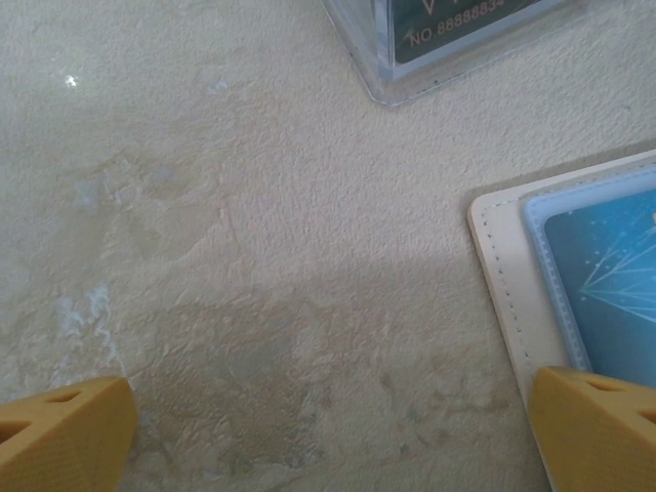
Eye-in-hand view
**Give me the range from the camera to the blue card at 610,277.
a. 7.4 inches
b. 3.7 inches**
b

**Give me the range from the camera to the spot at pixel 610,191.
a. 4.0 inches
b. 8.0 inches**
a

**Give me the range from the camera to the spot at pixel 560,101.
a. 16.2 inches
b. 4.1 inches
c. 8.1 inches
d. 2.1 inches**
b

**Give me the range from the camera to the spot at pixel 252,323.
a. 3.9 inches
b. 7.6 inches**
a

